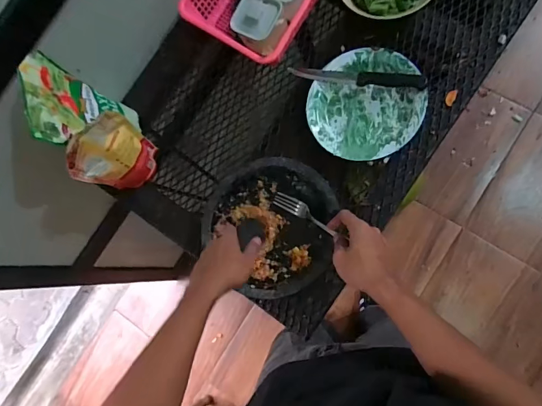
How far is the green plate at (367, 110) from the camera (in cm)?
70.1
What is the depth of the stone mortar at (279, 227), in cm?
66.7
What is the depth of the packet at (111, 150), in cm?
69.8
